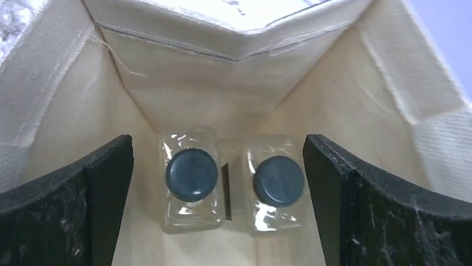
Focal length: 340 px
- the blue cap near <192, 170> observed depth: 223 mm
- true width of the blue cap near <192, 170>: 34 mm
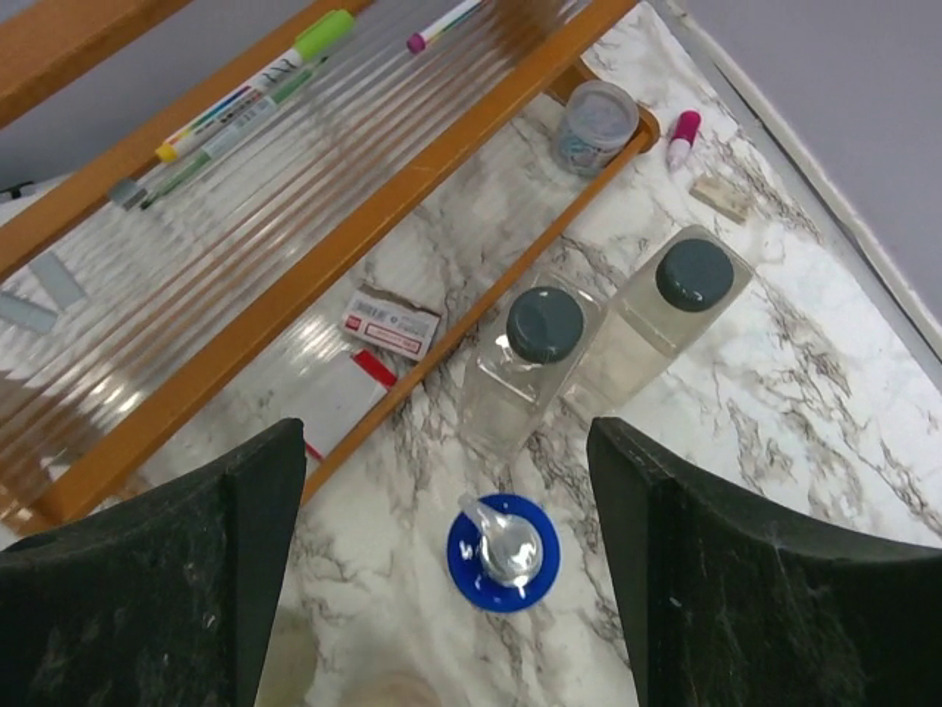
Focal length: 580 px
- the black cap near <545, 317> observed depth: 270 mm
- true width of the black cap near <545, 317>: 36 mm
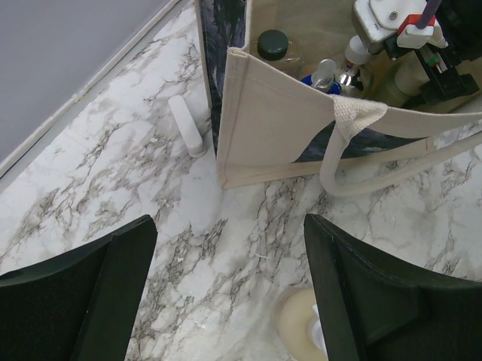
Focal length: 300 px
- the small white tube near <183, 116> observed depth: 472 mm
